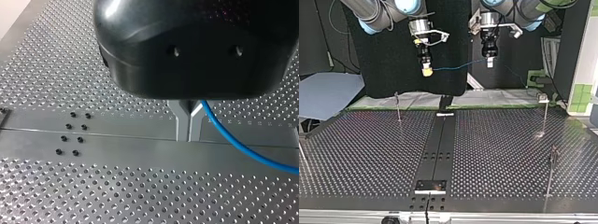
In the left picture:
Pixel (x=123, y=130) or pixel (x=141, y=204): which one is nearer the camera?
Pixel (x=141, y=204)
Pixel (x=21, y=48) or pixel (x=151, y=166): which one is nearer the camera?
Pixel (x=151, y=166)
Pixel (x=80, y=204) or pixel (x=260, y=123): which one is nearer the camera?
Pixel (x=80, y=204)
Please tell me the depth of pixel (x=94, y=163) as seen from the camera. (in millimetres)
About 507 millimetres
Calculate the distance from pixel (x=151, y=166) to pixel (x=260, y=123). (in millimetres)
About 238 millimetres
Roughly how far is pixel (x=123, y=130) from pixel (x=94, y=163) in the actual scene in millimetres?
About 87 millimetres
